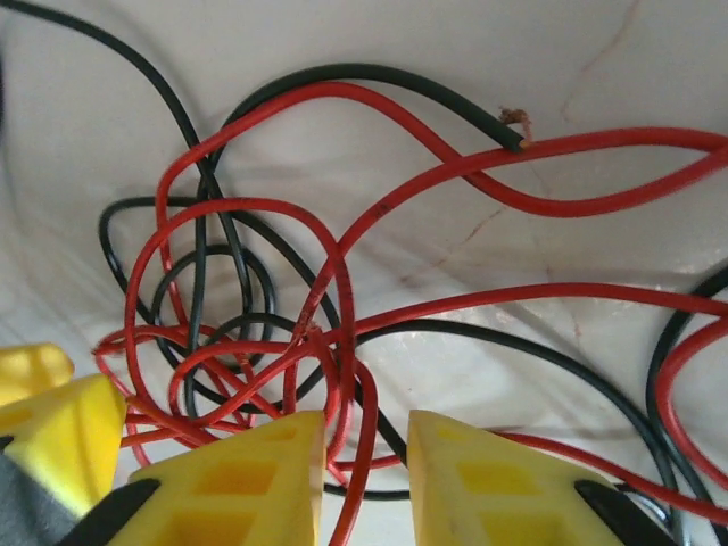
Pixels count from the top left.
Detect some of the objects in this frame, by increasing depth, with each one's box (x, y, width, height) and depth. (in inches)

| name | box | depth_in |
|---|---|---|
| black wire | [645, 266, 83, 280] | 3.5 |
| black wire | [209, 63, 314, 103] | 3.5 |
| black wire | [357, 318, 320, 171] | 4.2 |
| black wire | [0, 0, 251, 351] | 5.0 |
| red wire | [96, 83, 632, 462] | 6.6 |

